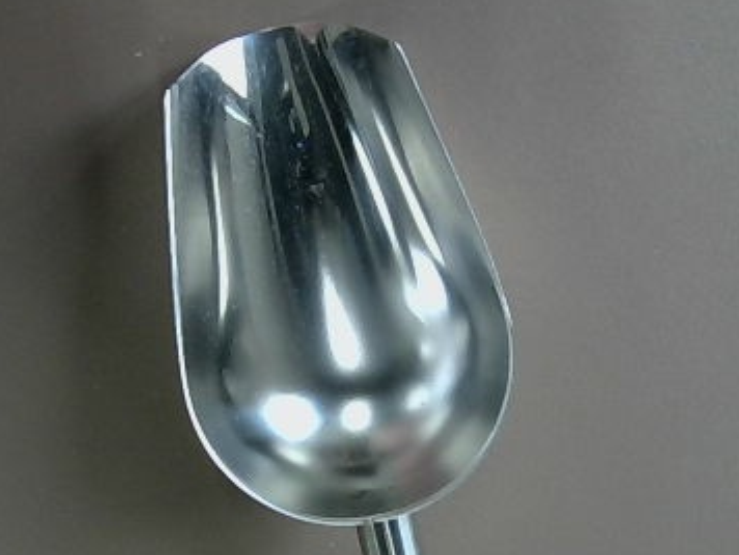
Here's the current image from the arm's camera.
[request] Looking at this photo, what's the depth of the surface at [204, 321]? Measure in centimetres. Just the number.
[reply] 28.0
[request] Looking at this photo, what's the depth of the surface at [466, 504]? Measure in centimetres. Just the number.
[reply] 33.7
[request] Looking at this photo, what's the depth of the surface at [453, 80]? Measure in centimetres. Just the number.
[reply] 30.5
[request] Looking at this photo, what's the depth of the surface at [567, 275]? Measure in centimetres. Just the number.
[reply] 32.3
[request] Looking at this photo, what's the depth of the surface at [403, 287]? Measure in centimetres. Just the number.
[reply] 29.1
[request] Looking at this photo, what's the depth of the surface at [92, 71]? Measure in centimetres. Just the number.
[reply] 29.3
